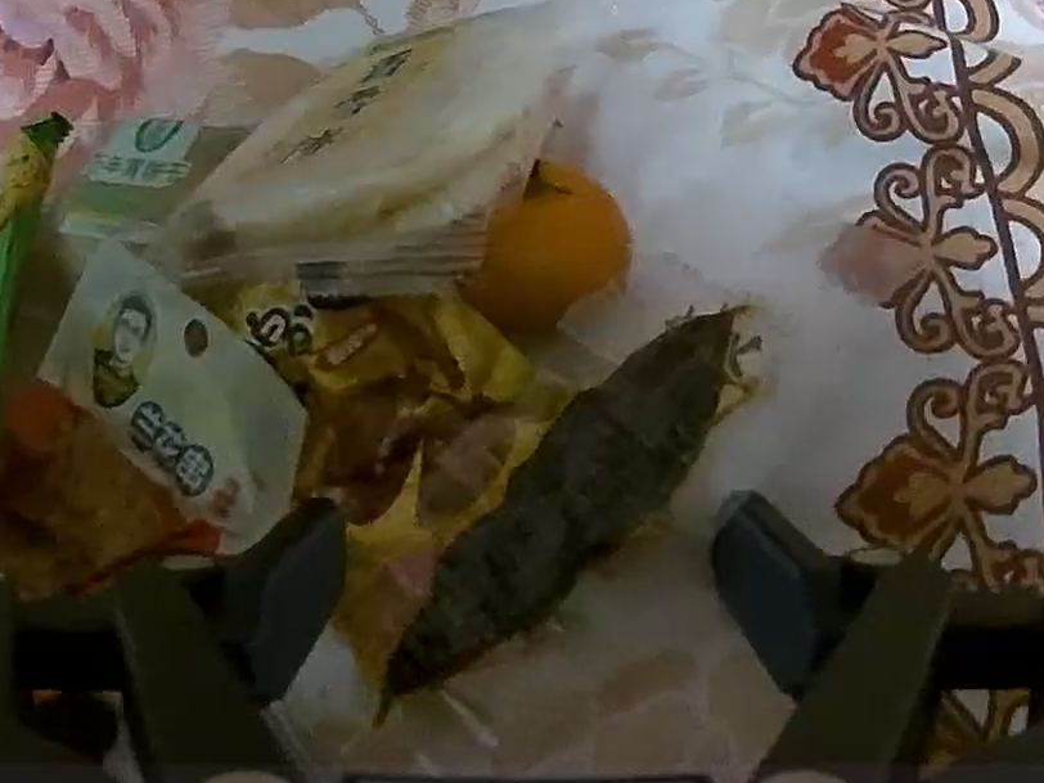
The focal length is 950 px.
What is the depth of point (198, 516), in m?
0.175
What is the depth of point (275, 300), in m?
0.181
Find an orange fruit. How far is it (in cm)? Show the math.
Location: (554, 247)
Edges: (488, 320), (607, 190)
Apparent size = sqrt((607 - 488)**2 + (320 - 190)**2) = 176 px
True size ~ 3.4 cm
Distance = focal length * true size / apparent size = 950 * 3.4 / 176 = 18.4 cm
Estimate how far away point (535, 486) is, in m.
0.145
